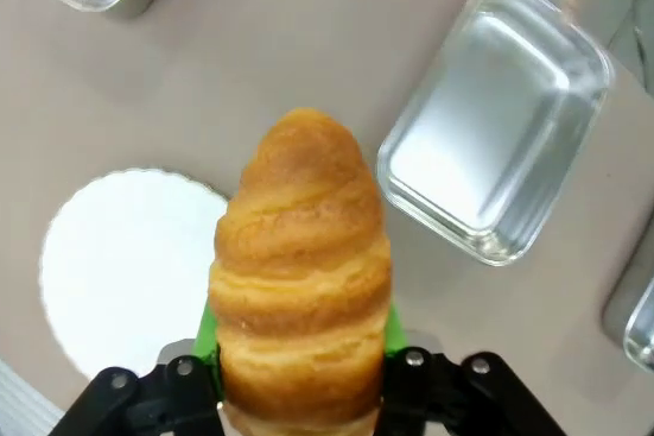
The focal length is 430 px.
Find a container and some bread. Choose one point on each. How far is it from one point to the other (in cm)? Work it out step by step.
Container: pixel (490, 125), depth ≈ 30.7 cm
Bread: pixel (303, 267), depth ≈ 10.2 cm
Gap across the image ≈ 17.7 cm
Depth gap = 30.7 - 10.2 = 20.5 cm
Straight-line distance = sqrt(gap across the image^2 + depth gap^2) = sqrt(17.7^2 + 20.5^2) = 27.1 cm
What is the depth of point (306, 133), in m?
0.11
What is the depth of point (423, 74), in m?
0.31
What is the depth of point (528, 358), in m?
0.32
